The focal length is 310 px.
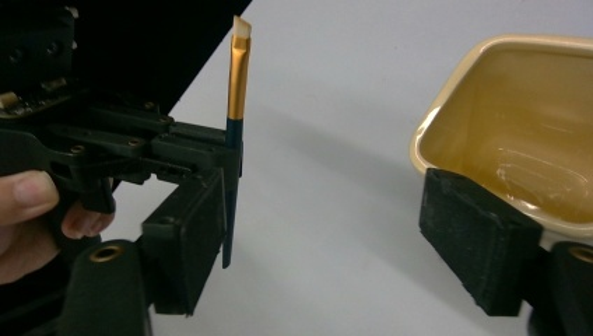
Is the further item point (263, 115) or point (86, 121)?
point (263, 115)

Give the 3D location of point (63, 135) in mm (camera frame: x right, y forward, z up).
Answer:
(-104, 135, 14)

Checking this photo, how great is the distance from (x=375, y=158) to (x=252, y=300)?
0.18m

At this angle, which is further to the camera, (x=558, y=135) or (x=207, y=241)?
(x=558, y=135)

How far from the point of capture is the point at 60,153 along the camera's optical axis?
4.84 inches

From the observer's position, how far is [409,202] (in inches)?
9.79

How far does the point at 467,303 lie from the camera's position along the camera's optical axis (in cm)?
20.2

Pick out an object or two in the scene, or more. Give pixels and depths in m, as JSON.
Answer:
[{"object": "brush", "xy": [238, 90], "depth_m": 0.128}, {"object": "cup", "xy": [516, 132], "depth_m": 0.204}]

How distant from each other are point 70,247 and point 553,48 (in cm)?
27.2

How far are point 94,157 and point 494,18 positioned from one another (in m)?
0.33

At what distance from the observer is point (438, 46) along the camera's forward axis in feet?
0.96

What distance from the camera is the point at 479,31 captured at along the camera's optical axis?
277 mm

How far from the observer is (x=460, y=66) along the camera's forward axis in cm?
15.0

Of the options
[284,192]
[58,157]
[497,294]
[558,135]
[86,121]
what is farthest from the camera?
[284,192]

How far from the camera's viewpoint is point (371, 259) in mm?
247

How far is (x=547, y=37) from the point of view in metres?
0.13

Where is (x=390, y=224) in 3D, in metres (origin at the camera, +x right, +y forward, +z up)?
(0.078, 0.249, -0.047)

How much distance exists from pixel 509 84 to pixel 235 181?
15.5cm
